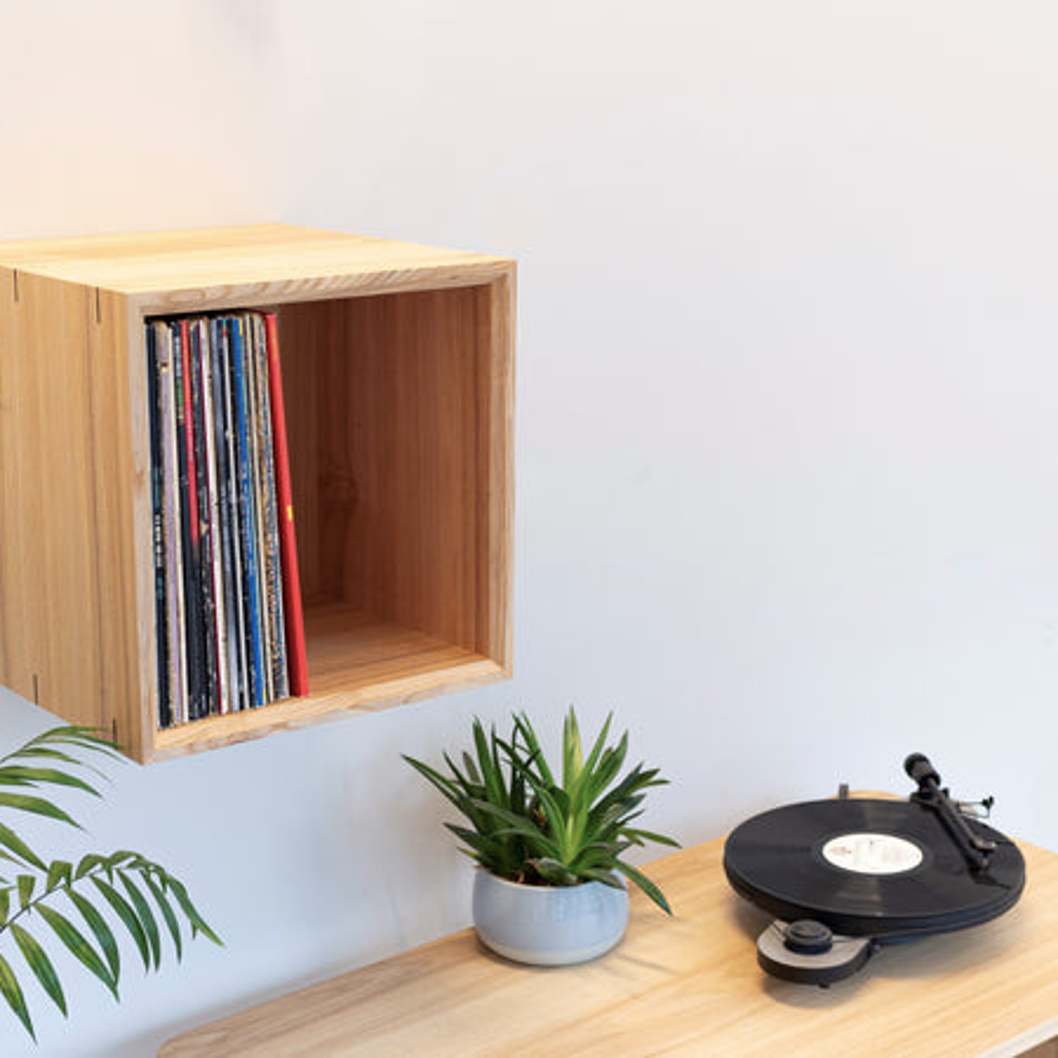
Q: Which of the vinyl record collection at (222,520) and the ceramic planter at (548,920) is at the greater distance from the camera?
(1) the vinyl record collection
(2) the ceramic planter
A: 2
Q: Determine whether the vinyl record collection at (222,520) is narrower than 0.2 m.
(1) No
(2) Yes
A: 2
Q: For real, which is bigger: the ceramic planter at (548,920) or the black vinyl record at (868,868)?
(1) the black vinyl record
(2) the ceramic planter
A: 1
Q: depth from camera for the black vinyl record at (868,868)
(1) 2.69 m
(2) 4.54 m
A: 1
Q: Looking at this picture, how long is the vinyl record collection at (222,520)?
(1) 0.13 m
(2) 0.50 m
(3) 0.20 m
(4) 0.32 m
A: 4
